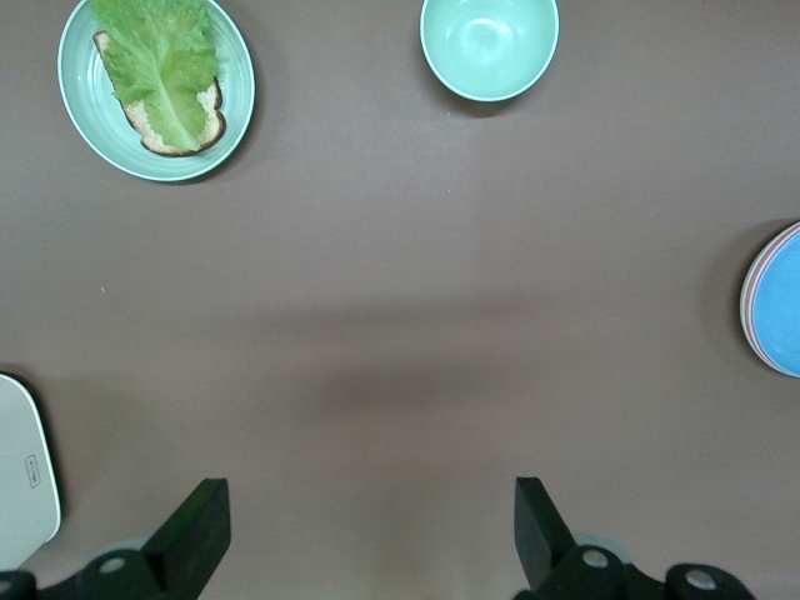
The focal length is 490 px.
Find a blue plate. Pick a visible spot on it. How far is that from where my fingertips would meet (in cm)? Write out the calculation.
Where the fingertips would meet: at (373, 488), depth ≈ 16.4 cm
Blue plate: at (770, 294), depth ≈ 55.6 cm
Forward = object depth - fingertip depth = 55.6 - 16.4 = 39.2 cm
Right of the fingertips ≈ 43.5 cm
Down from the fingertips ≈ -7.5 cm
Straight-line distance = √(forward² + right² + down²) = √(39.2² + 43.5² + (-7.5)²) = 59.0 cm
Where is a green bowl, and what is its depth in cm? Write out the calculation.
Position in the image: (488, 49)
Opposite edges: (424, 50), (554, 50)
Size in pixels = 554 - 424 = 130 px
Real size ≈ 12.9 cm
Distance from the camera = focal length × real size / size in pixels = 490 × 12.9 / 130 = 48.6 cm
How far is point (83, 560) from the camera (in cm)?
63.3
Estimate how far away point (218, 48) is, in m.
0.501
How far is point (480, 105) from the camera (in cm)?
52.9
